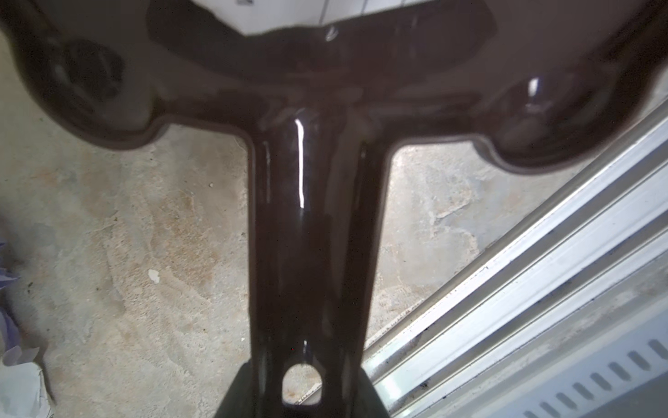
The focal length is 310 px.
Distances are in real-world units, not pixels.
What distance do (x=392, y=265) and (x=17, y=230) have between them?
21.6 centimetres

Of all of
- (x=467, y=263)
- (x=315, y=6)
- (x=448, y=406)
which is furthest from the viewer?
(x=448, y=406)

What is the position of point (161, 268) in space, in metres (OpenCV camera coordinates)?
(-0.102, 0.033, 0.168)

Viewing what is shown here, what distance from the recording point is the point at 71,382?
202mm

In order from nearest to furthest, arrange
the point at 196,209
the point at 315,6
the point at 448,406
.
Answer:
the point at 315,6
the point at 196,209
the point at 448,406

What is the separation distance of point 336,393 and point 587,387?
0.206 metres

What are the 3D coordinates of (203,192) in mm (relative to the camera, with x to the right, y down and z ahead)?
(-69, -8, 151)

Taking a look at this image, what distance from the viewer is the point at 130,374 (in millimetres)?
200

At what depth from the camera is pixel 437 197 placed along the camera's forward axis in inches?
6.29

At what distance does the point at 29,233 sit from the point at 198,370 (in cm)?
13.1

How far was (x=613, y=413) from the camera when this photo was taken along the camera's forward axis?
21.8 cm

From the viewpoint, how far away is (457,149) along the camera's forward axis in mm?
151

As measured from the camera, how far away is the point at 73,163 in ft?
0.463

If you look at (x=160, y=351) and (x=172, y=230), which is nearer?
(x=172, y=230)

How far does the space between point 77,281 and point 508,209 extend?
0.247 meters

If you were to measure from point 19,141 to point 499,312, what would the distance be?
10.73 inches

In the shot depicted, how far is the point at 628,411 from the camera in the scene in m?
0.217

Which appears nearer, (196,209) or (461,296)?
(196,209)

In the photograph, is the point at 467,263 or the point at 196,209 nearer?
the point at 196,209

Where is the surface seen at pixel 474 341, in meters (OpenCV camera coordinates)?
(0.082, 0.074, 0.196)

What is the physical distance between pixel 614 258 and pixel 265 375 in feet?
0.617

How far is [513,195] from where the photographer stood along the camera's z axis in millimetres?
161

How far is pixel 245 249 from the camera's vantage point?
0.166 meters
